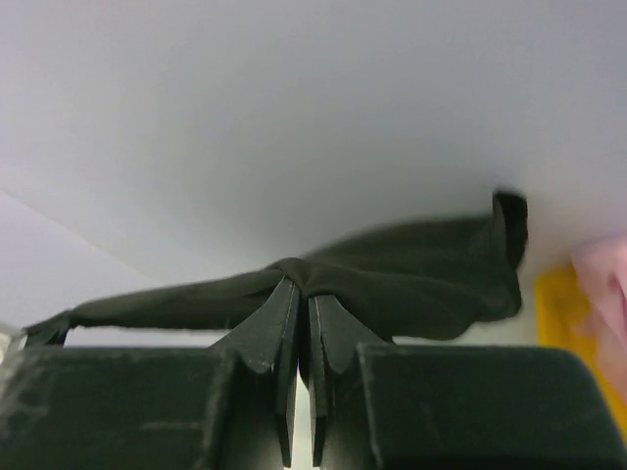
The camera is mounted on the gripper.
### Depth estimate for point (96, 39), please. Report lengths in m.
About 0.454 m.

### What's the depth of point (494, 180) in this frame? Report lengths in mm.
Close to 467 mm.

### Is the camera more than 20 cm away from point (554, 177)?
Yes.

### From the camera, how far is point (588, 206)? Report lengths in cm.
It's 46.0 cm away.

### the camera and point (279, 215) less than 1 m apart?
Yes.

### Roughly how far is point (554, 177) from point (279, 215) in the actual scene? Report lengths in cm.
roughly 38.6 cm

